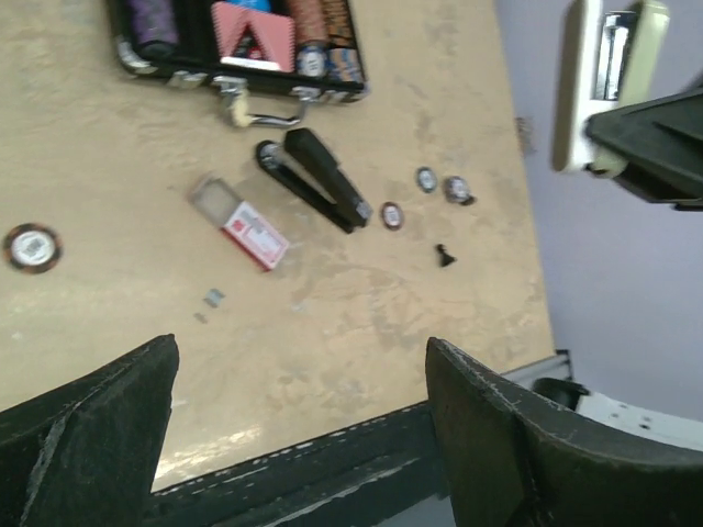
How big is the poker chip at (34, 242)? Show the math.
Physical span ≈ 3.9 cm
Edge pixels: (20, 270), (43, 225)
Span in pixels = √((43 - 20)² + (270 - 225)²) = 51 px
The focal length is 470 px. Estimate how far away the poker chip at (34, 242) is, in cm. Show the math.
Depth = focal length × physical span / span in pixels = 470 × 3.9 / 51 = 35.9 cm
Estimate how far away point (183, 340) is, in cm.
43.0
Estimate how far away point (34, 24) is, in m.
0.389
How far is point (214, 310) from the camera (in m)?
0.454
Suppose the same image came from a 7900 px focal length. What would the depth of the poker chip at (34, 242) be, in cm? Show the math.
Depth = focal length × physical span / span in pixels = 7900 × 3.9 / 51 = 604.1 cm
